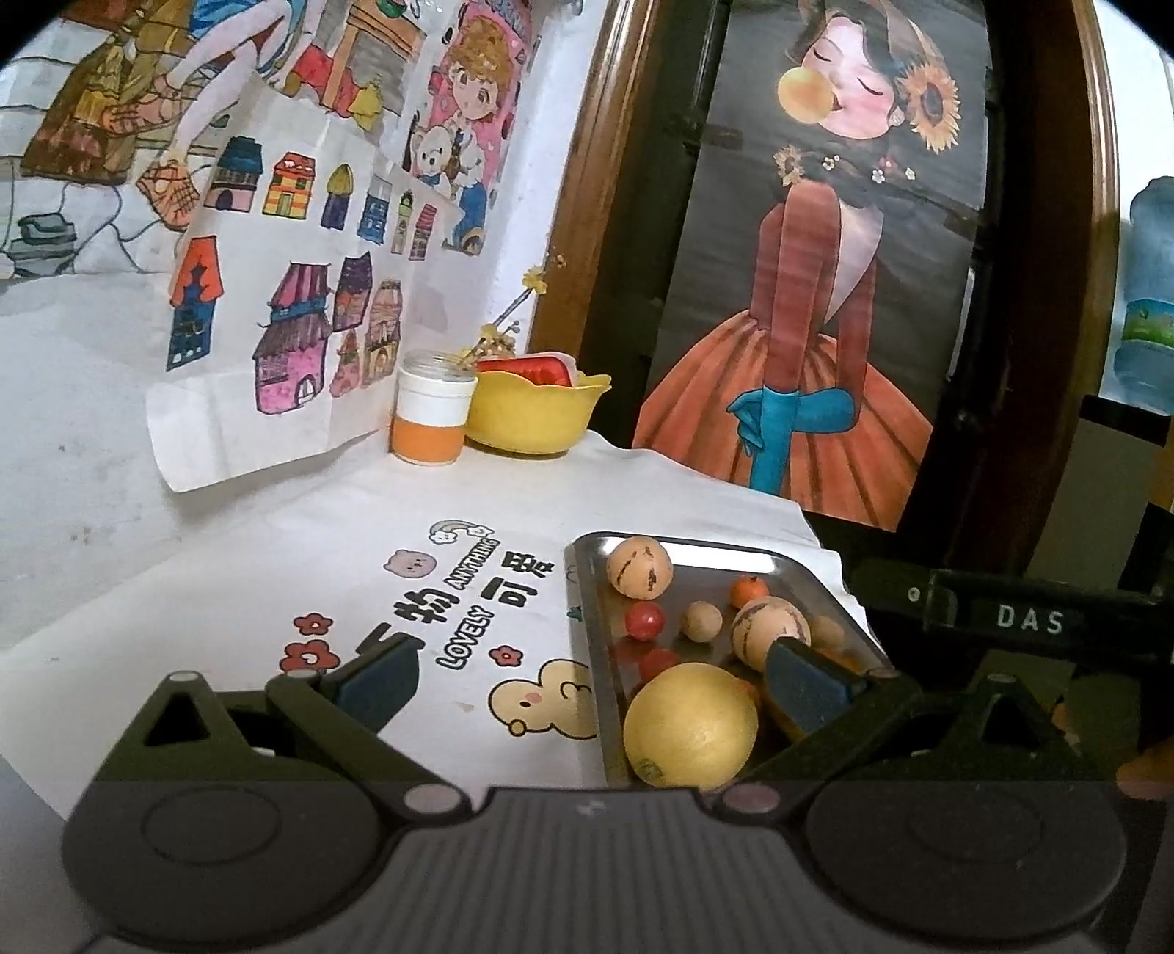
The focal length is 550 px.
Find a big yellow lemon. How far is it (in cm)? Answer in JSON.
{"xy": [690, 726], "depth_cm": 19.7}
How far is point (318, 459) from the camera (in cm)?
42.4
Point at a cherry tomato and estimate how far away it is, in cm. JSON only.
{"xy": [646, 617], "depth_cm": 32.1}
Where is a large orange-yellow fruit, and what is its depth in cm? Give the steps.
Position in the image: (637, 564)
Edge pixels: (617, 545), (663, 592)
Apparent span = √((663 − 617)² + (592 − 545)²) = 66 px
Physical span ≈ 4.5 cm
Depth = focal length × physical span ÷ apparent span = 550 × 4.5 ÷ 66 = 37.5 cm
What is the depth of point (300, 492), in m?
0.40
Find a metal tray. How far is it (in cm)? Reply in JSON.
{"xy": [703, 568], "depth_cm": 44.4}
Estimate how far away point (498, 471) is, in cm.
57.7
